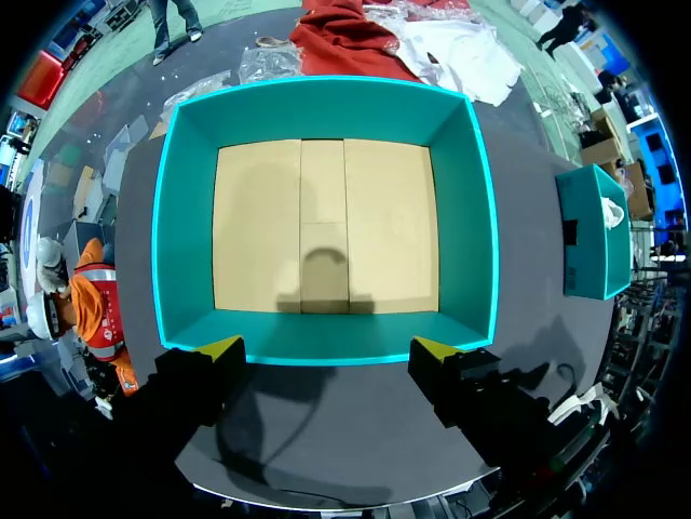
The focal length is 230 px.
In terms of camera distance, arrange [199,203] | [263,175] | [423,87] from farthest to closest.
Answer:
1. [263,175]
2. [199,203]
3. [423,87]

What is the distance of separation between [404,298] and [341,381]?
167mm

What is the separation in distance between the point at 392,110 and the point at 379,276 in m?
0.234

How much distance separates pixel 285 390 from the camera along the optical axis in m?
0.332

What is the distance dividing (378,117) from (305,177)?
0.140 m

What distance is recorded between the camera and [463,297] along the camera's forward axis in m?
0.263

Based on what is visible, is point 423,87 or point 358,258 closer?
point 423,87

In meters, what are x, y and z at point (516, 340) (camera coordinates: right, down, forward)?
(0.374, 0.170, 0.345)

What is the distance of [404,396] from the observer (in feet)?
1.110

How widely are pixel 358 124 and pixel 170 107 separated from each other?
0.416 m

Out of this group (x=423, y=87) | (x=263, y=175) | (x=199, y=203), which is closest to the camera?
(x=423, y=87)

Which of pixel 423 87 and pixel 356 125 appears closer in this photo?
pixel 423 87

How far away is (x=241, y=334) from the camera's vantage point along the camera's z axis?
23.6 centimetres

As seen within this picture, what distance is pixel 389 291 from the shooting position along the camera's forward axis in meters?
0.331

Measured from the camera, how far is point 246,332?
243mm

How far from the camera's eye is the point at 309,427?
334 millimetres

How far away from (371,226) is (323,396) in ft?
0.942

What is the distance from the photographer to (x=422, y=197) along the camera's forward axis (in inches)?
13.05

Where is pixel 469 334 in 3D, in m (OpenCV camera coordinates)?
(0.152, 0.088, 0.223)

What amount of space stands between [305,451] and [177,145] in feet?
1.834

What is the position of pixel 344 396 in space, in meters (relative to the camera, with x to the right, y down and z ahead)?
(0.013, 0.231, 0.335)

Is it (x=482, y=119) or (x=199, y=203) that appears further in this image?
(x=482, y=119)

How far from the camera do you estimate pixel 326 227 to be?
1.075 ft
